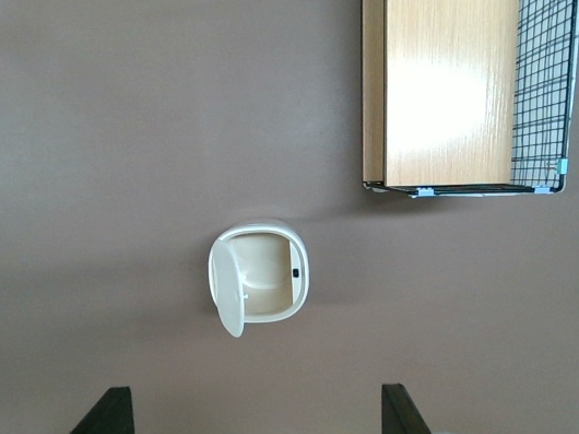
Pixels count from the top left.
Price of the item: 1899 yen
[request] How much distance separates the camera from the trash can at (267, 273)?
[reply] 692 mm.
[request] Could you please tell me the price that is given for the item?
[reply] 1899 yen
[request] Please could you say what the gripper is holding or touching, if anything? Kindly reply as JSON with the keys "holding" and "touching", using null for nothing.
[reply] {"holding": null, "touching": null}
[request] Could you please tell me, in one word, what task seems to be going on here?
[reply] Reaching
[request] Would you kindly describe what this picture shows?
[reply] A small white container with its lid open sits on a plain brownish-grey surface, with a black wire frame and light wood panels at the upper right and two dark gripper tips at the bottom edge.
